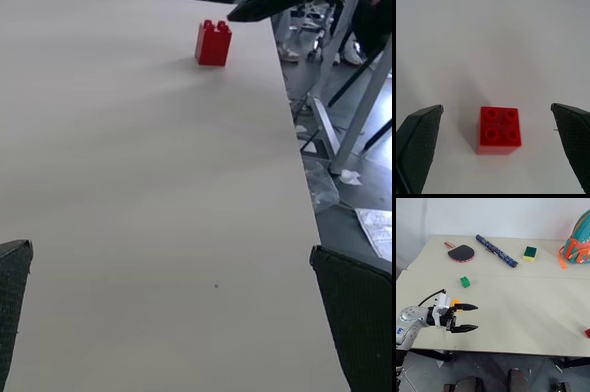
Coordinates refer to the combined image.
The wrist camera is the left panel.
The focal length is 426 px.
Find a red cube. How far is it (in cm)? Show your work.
Pixel: (213, 42)
Edges: (196, 40), (229, 45)
Apparent size = √((229 − 196)² + (45 − 40)²) = 33 px
Actual size ≈ 3.5 cm
Distance = focal length × actual size ÷ apparent size = 426 × 3.5 ÷ 33 = 45.2 cm
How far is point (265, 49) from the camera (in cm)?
49.5
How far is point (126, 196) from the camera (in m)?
0.268
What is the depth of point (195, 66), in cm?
45.1
